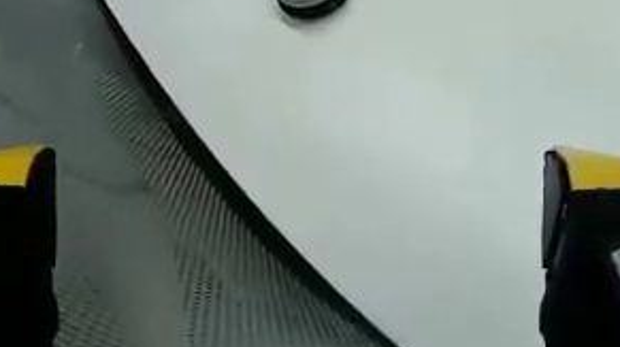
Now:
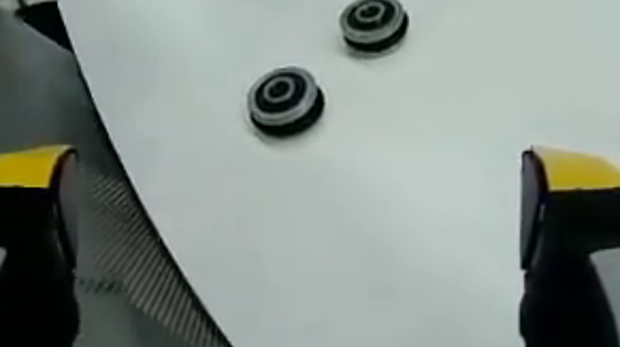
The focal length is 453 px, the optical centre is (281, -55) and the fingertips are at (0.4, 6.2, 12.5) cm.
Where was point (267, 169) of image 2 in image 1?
[297, 52]
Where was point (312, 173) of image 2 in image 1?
[339, 59]
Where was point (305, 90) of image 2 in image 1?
out of view
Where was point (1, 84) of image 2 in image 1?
out of view
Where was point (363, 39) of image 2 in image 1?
out of view
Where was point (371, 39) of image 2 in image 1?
out of view
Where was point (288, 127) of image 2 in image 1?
[315, 10]
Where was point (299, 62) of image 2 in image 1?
out of view
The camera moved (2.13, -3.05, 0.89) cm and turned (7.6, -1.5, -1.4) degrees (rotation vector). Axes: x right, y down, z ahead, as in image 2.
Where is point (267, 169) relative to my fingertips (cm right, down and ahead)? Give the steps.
In image 1: (297, 52)
Lens distortion: too large to triangulate
Estimated depth ≈ 22.5 cm
Right of the camera ≈ -0.8 cm
Down from the camera ≈ 12.2 cm
From the fingertips = (right, down, depth) − fingertips = (-0.8, 12.2, 22.5) − (0.4, 6.2, 12.5) = (-1.2, 6.0, 10.0) cm
Between the fingers? no
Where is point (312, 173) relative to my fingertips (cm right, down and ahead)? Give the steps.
In image 1: (339, 59)
Lens distortion: too large to triangulate
Estimated depth ≈ 21.4 cm
Right of the camera ≈ 1.6 cm
Down from the camera ≈ 11.9 cm
From the fingertips = (right, down, depth) − fingertips = (1.6, 11.9, 21.4) − (0.4, 6.2, 12.5) = (1.2, 5.7, 8.9) cm
Between the fingers? no
